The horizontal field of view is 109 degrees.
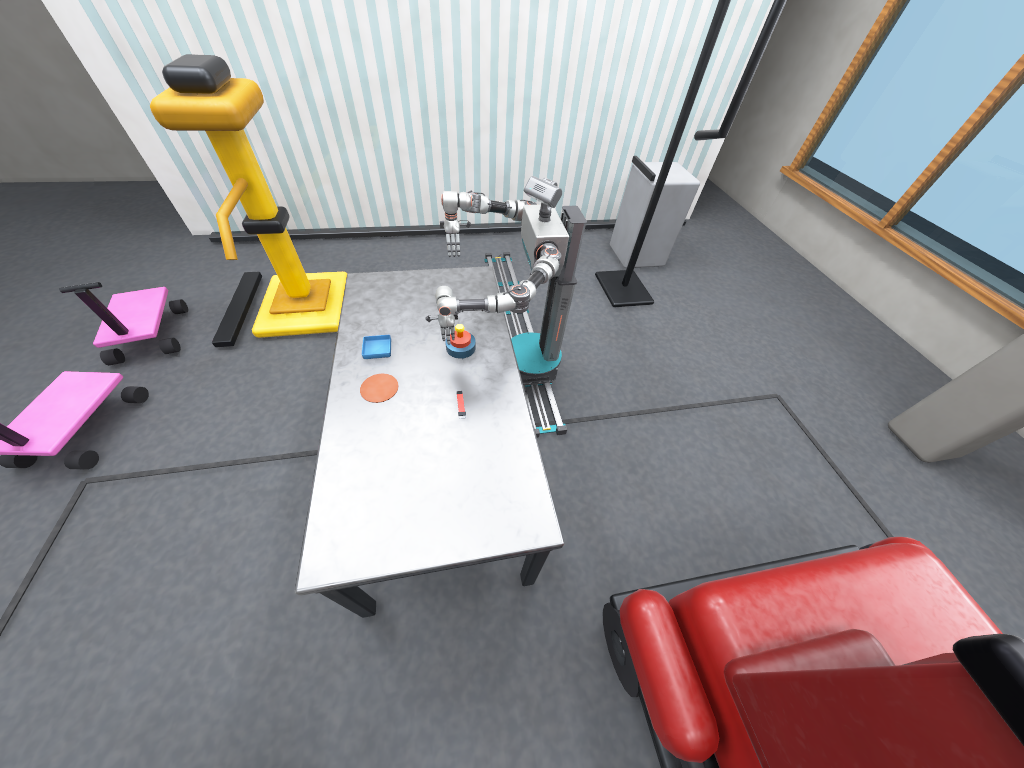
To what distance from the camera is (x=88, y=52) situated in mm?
2817

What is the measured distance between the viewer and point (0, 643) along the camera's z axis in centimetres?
170.9

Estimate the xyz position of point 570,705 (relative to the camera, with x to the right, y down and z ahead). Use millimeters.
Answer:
(270, 1483, 1693)

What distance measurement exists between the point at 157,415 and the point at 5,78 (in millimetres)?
4528

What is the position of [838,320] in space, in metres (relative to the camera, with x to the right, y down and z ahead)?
(3.270, -0.636, 3.676)

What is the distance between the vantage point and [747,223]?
4914 millimetres

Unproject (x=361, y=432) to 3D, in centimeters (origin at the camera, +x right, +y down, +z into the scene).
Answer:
(-66.6, 21.5, 162.5)

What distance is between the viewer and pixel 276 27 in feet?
9.495

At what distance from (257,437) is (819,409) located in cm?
418.2

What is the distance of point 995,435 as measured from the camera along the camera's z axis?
237.6 centimetres

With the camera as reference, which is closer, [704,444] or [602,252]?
[704,444]

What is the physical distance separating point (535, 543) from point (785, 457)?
2.241 metres

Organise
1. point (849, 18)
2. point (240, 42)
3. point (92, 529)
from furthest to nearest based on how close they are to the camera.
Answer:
1. point (849, 18)
2. point (240, 42)
3. point (92, 529)

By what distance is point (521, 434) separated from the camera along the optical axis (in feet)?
5.475

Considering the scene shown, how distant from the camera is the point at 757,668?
1.107 m

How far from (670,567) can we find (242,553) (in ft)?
7.835

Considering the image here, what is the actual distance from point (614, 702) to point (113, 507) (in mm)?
2916

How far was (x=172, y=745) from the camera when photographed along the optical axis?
153.5 cm

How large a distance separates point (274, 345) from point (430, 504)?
2.383m

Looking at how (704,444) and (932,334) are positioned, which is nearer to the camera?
(704,444)

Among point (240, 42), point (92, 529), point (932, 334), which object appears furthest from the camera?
point (932, 334)

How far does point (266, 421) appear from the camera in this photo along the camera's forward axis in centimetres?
254.5
